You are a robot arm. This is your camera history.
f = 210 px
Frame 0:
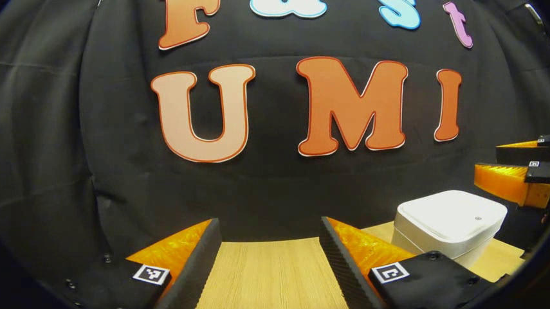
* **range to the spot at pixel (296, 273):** 49.8 centimeters
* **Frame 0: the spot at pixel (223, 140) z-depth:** 57.5 centimeters
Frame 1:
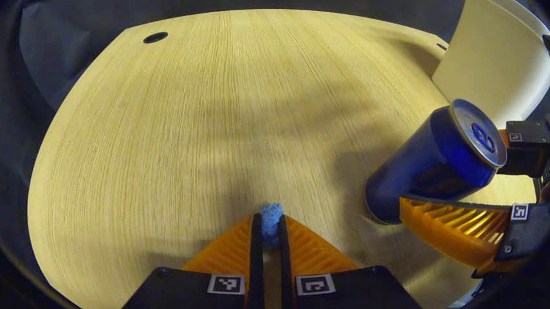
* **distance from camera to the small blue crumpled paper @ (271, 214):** 13.9 centimeters
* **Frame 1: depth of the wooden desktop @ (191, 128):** 19.3 centimeters
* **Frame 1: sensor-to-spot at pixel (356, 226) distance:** 15.5 centimeters
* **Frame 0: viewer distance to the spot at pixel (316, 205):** 62.8 centimeters
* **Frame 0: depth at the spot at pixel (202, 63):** 52.9 centimeters
